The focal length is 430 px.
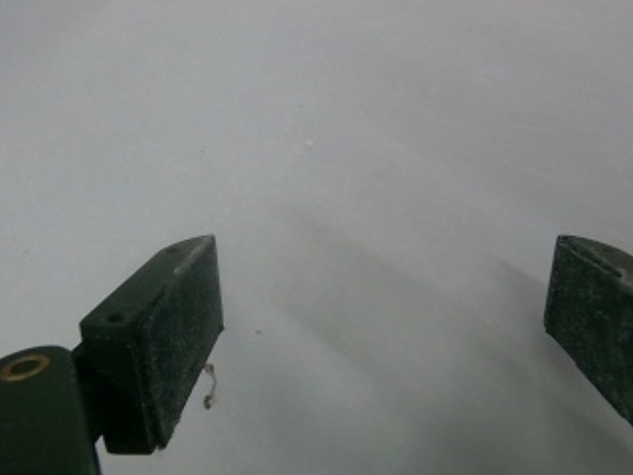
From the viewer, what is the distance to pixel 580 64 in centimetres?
11.8

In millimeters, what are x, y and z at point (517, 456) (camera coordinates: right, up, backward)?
(46, -50, -95)

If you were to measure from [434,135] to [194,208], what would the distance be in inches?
3.02

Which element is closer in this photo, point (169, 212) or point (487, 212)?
point (487, 212)

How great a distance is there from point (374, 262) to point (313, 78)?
6.6cm

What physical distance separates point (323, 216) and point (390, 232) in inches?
0.80

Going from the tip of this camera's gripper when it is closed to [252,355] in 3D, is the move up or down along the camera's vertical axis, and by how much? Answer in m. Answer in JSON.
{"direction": "down", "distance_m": 0.026}

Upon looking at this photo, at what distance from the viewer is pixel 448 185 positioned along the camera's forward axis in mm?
118

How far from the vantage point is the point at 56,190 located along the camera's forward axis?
15.5 cm

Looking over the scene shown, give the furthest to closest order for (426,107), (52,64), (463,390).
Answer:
(52,64) > (426,107) > (463,390)

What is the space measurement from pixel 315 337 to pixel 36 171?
12.0 cm

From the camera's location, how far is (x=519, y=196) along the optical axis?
11.2cm

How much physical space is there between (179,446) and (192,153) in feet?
0.288

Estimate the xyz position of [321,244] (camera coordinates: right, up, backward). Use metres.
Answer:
(0.002, -0.002, -0.123)

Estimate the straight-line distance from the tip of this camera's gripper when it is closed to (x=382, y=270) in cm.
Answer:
0.6

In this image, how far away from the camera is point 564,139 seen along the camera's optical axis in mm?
113

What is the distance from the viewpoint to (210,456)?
0.374 feet

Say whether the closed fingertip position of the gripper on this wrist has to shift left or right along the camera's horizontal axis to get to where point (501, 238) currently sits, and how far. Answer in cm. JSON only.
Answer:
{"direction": "right", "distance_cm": 3.1}

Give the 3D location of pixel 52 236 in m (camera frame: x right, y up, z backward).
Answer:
(-0.087, 0.000, -0.149)

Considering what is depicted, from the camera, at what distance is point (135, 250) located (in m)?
0.139

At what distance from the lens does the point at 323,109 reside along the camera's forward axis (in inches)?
5.38

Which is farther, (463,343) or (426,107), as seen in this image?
(426,107)

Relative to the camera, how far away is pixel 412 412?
0.104 m

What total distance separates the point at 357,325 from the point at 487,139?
0.064 m

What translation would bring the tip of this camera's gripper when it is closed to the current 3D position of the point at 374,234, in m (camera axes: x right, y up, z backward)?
(-0.001, 0.007, -0.009)

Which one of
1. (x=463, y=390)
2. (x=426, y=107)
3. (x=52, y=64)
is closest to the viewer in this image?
(x=463, y=390)

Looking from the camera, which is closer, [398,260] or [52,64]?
[398,260]
